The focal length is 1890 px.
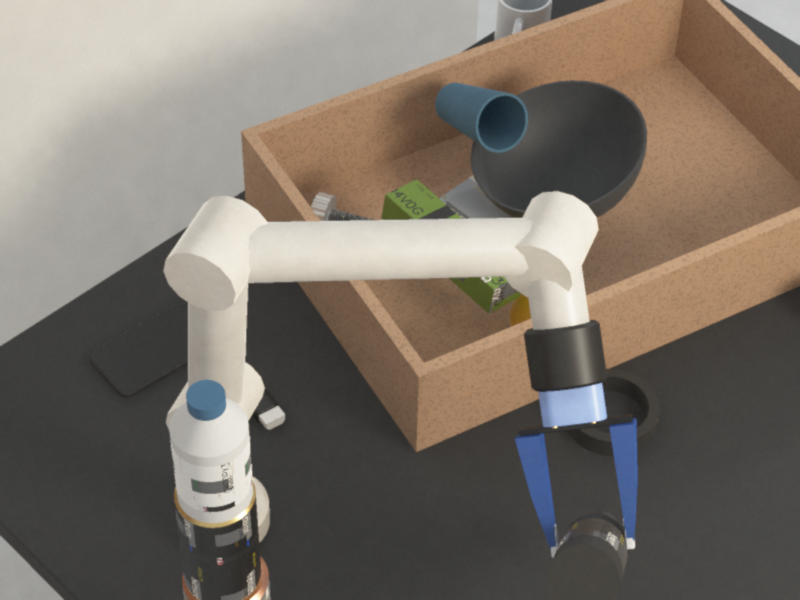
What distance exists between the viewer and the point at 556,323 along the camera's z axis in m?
1.631

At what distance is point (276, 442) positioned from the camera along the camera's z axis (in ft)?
6.365

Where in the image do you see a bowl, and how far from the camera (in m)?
[567, 149], 2.162 m

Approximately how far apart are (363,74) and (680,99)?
1.941 feet

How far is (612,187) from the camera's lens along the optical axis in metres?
2.112

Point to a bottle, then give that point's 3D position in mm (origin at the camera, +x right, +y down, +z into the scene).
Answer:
(211,454), at (-144, 118, 1440)

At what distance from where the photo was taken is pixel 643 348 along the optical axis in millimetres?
2021

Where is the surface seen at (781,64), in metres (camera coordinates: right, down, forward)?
(0.438, -0.270, 2.166)

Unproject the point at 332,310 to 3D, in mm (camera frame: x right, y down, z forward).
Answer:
(-72, 11, 2015)

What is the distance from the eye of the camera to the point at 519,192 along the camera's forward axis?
7.014 feet

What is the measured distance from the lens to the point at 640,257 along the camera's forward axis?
2.119 meters

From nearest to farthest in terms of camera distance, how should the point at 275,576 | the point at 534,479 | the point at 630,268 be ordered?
the point at 534,479 → the point at 275,576 → the point at 630,268

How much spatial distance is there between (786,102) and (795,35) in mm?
1199

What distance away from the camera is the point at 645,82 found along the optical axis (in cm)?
231.8

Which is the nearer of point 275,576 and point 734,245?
point 275,576

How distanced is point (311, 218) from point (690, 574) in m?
0.538

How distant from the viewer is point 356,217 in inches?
83.14

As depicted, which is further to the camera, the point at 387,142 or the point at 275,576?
the point at 387,142

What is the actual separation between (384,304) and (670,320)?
311mm
